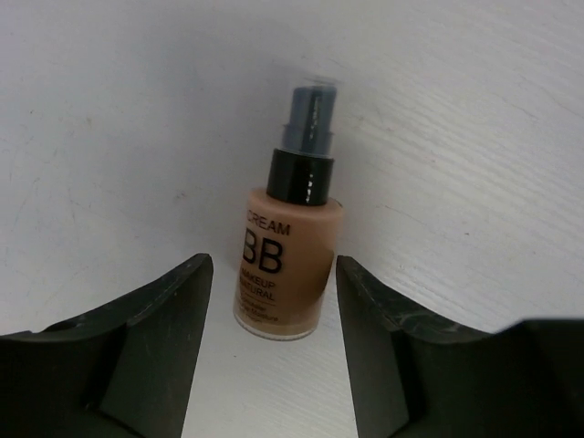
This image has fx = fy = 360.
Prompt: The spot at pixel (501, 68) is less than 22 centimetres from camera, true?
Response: Yes.

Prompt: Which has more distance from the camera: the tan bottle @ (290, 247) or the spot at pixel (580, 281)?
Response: The spot at pixel (580, 281).

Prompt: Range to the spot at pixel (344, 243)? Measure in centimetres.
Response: 16 centimetres.

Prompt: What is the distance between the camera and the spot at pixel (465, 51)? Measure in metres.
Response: 0.13 metres.

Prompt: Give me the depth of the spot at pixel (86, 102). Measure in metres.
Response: 0.15 metres.

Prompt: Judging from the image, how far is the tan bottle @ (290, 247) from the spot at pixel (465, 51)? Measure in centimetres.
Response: 10 centimetres.

